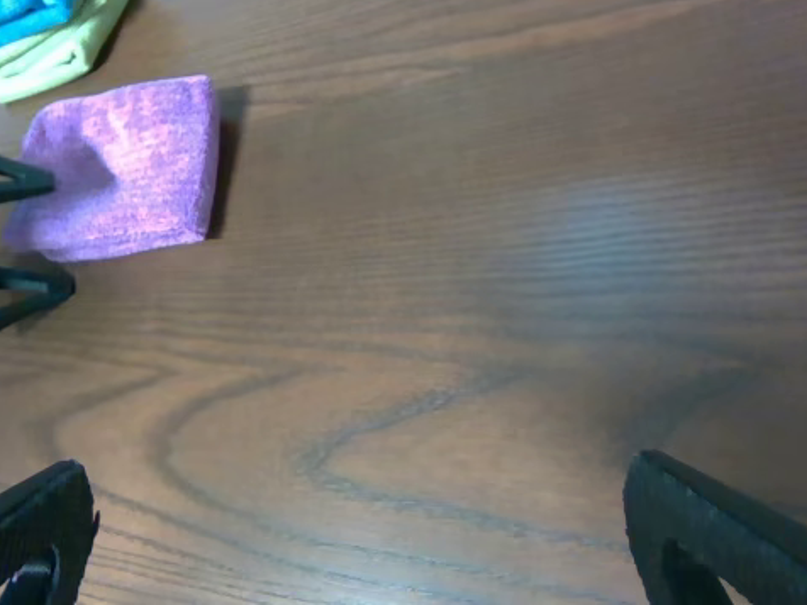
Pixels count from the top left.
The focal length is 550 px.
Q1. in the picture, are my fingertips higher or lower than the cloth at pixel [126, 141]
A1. lower

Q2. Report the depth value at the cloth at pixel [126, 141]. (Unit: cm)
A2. 36.0

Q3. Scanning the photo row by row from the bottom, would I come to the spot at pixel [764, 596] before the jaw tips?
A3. yes

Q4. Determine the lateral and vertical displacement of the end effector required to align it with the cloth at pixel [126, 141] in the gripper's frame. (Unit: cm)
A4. 14.6 left, 1.5 up

